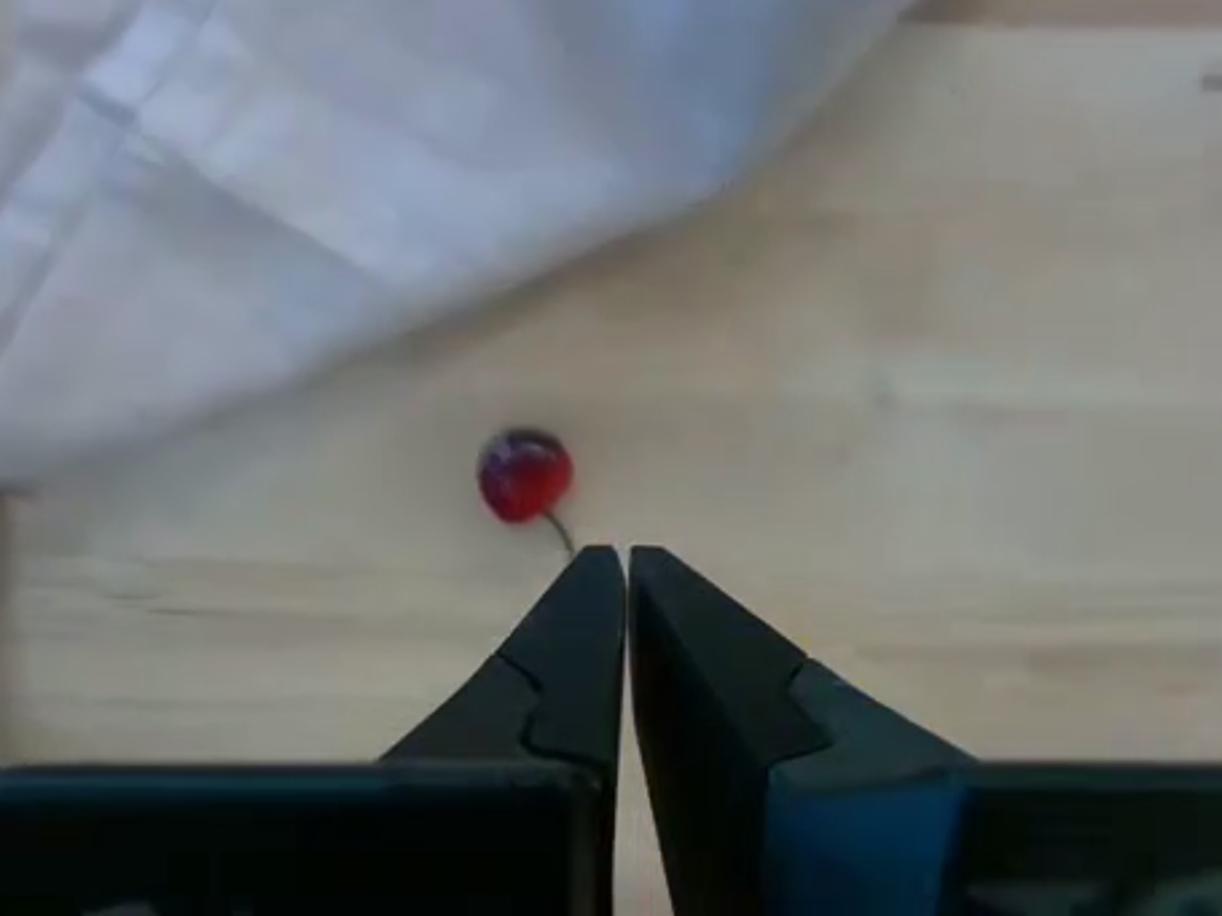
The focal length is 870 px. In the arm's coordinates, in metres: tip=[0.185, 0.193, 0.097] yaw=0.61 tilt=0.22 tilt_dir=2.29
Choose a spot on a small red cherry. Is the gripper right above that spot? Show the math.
Small red cherry: pixel (525, 474)
Going straight down, the gripper lands at: (612, 458)
Error right in the picture: about -0.021 m
Error up in the picture: about -0.001 m
Picture right, in the arm's axes = (cos(yaw), sin(yaw)) = (cos(0.61), sin(0.61)) = (0.820, 0.573)
Picture up, in the arm's axes = (-sin(yaw), cos(yaw)) = (-0.573, 0.820)
Move = error right * picture right + error up * picture up = -0.021 * (0.820, 0.573) + (-0.001) * (-0.573, 0.820) = (-0.017, -0.013) m
Goal = tip + move = (0.185, 0.193) + (-0.017, -0.013) = (0.168, 0.180) m
Length of the move = sqrt((-0.017)^2 + (-0.013)^2) = 0.021 m
Lined up (within 0.02 m)? 0.021 >= 0.02, so no
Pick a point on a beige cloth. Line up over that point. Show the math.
Beige cloth: pixel (312, 167)
Going straight down, the gripper lands at: (612, 458)
Error right in the picture: about -0.069 m
Error up in the picture: about 0.069 m
Picture right, in the arm's axes = (cos(yaw), sin(yaw)) = (cos(0.61), sin(0.61)) = (0.820, 0.573)
Picture up, in the arm's axes = (-sin(yaw), cos(yaw)) = (-0.573, 0.820)
Move = error right * picture right + error up * picture up = -0.069 * (0.820, 0.573) + 0.069 * (-0.573, 0.820) = (-0.096, 0.017) m
Goal = tip + move = (0.185, 0.193) + (-0.096, 0.017) = (0.089, 0.210) m
Length of the move = sqrt((-0.096)^2 + 0.017^2) = 0.097 m
Lined up to begin with (within 0.02 m)? 0.097 >= 0.02, so no
